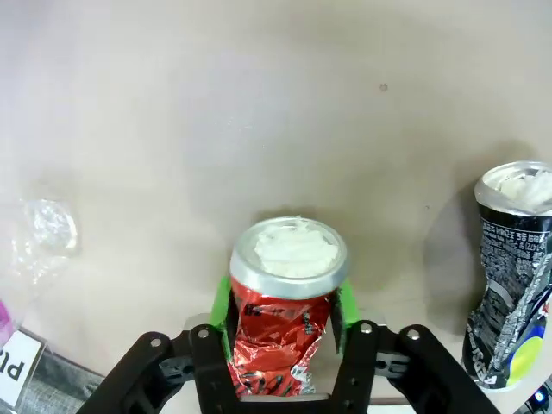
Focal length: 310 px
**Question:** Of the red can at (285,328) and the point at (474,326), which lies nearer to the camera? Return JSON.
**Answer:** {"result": "red can at (285,328)"}

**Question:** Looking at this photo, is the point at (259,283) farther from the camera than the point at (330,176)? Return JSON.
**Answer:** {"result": false}

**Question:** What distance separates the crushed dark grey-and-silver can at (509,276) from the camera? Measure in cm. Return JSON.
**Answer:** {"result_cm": 11.0}

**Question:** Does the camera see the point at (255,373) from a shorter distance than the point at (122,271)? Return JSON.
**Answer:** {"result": true}

